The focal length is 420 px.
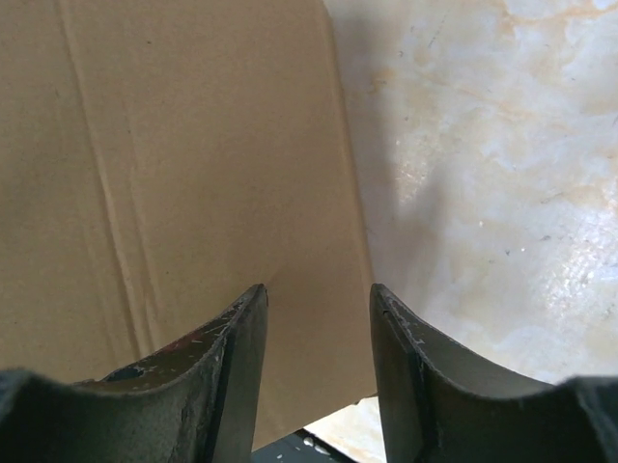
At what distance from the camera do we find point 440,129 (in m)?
0.20

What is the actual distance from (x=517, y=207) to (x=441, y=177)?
3.8 cm

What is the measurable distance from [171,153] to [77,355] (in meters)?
0.07

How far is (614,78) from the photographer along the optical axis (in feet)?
0.55

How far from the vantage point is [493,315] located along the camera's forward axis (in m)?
0.20

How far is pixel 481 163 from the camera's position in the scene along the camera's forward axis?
0.638 ft

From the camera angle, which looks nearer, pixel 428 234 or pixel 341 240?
pixel 341 240

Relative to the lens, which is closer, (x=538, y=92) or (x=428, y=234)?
(x=538, y=92)

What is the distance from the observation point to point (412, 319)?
4.21 inches

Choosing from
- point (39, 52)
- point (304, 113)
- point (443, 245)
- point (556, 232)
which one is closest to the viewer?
point (39, 52)

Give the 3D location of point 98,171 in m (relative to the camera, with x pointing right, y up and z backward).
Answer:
(-0.066, 0.019, -0.135)

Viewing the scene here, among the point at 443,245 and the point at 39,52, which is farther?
the point at 443,245

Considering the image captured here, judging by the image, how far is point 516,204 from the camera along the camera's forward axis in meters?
0.19

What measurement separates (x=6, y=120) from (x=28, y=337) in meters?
0.07

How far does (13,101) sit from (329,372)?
14.1cm

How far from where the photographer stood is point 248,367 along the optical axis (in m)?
0.11

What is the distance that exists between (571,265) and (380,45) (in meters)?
0.14

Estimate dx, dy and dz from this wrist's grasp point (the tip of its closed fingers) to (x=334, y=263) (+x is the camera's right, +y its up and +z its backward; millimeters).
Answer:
(7, 8, -20)

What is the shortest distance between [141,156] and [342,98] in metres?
0.11

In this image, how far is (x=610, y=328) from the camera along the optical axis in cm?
18.4

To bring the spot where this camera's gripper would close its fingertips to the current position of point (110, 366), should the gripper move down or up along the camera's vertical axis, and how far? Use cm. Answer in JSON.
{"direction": "down", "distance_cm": 2.3}

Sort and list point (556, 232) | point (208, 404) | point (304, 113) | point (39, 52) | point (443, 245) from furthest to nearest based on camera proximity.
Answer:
point (443, 245), point (556, 232), point (304, 113), point (39, 52), point (208, 404)

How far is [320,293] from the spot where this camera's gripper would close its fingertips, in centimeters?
1.7

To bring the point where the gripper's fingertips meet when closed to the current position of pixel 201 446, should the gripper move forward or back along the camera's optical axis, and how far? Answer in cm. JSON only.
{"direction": "back", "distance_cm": 8.1}

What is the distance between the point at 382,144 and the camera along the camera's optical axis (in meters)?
0.21

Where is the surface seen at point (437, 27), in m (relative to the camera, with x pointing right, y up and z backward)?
(0.060, 0.095, -0.192)

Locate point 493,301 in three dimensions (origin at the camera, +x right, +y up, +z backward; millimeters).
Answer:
(92, -35, -203)
